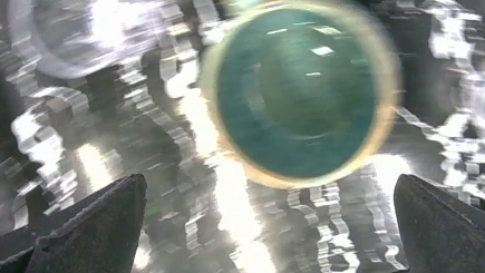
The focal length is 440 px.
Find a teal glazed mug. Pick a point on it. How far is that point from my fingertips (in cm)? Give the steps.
Where the fingertips would meet: at (269, 186), depth ≈ 14.9 cm
Teal glazed mug: at (288, 36), depth ≈ 24.5 cm
Forward = object depth - fingertip depth = 24.5 - 14.9 = 9.6 cm
Right of the fingertips ≈ 1.0 cm
Down from the fingertips ≈ -7.2 cm
Distance = √(forward² + right² + down²) = √(9.6² + 1.0² + (-7.2)²) = 12.0 cm
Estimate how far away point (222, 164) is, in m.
0.314
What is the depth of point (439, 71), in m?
0.278
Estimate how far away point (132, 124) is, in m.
0.318
